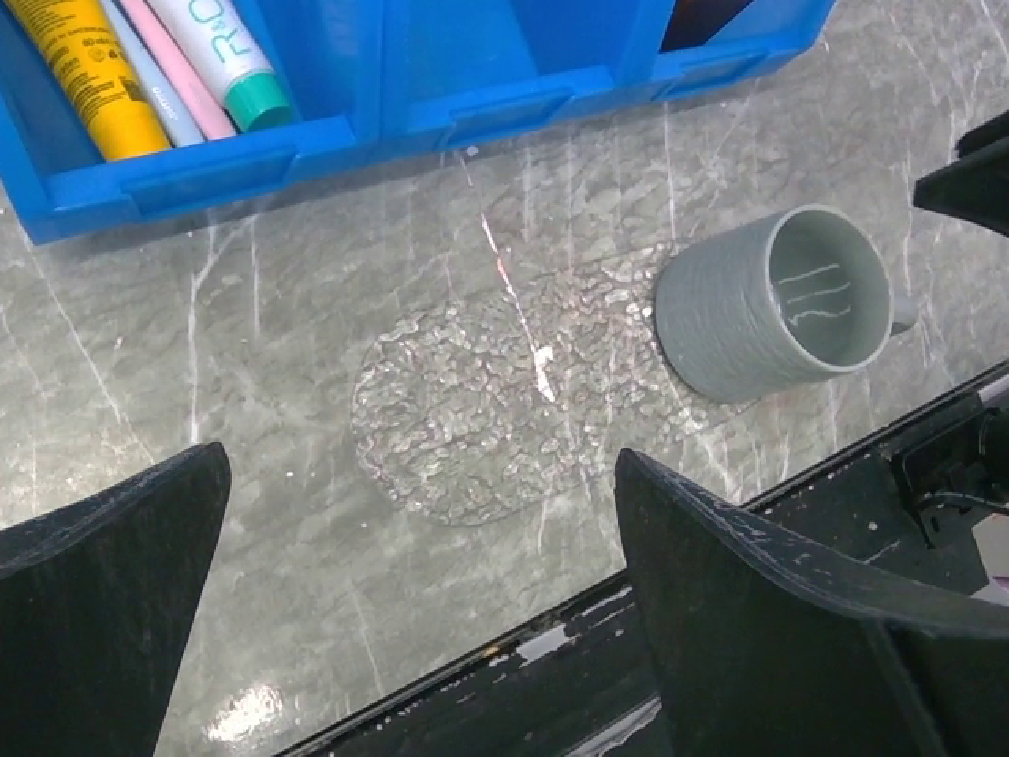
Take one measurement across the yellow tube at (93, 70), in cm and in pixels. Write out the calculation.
Real span ≈ 3.1 cm
Edges: (63, 90), (123, 52)
Apparent span = √((123 - 63)² + (90 - 52)²) = 71 px
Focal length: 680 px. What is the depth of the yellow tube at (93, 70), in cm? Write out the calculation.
Distance = focal length × real span / apparent span = 680 × 3.1 / 71 = 29.7 cm
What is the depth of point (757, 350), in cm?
35.5
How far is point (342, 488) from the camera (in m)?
0.337
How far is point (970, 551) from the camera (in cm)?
48.4
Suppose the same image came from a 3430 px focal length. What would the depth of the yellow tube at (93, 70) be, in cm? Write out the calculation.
Distance = focal length × real span / apparent span = 3430 × 3.1 / 71 = 149.8 cm
